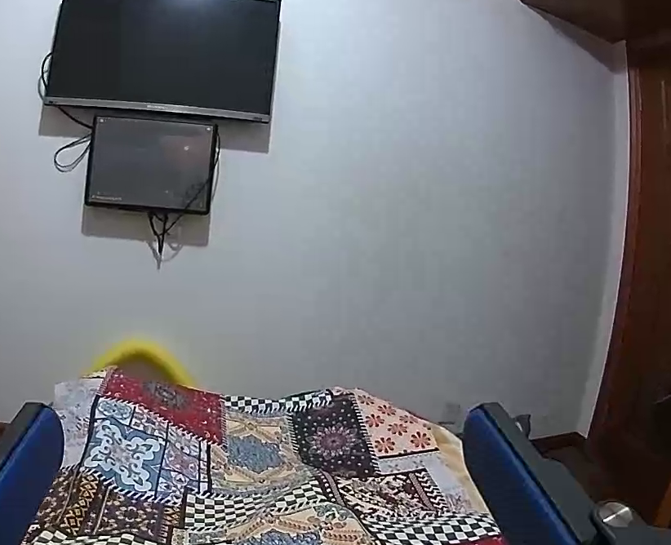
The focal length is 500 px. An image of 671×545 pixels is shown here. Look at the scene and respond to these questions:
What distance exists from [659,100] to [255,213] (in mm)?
1897

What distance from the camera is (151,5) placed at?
1374 mm

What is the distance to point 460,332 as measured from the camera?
1.96m

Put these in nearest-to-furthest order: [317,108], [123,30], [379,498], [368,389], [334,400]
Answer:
[379,498], [334,400], [123,30], [317,108], [368,389]

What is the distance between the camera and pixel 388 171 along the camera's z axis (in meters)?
1.77

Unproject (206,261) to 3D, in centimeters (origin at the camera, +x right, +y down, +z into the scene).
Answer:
(-42.0, -3.6, 160.1)

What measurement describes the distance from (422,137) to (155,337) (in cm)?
118.6

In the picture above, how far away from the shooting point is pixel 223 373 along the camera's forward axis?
166.8 cm

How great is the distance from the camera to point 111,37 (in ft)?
4.41

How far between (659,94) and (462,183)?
114.0 centimetres

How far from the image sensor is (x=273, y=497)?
2.252 ft

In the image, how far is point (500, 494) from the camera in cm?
10.2

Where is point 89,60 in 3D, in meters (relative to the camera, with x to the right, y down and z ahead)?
(-0.749, -0.669, 1.333)

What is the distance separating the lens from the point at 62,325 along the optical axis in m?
1.47

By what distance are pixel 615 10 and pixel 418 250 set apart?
4.699ft

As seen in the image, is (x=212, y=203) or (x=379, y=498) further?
(x=212, y=203)

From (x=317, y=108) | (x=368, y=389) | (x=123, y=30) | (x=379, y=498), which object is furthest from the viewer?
(x=368, y=389)

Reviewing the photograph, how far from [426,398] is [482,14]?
1588mm

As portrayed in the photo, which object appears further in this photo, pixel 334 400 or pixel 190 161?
pixel 190 161

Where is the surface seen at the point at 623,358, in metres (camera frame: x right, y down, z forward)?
(1.356, 0.394, 2.048)

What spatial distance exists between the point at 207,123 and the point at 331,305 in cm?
74.6

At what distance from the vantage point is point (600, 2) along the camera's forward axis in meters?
1.72
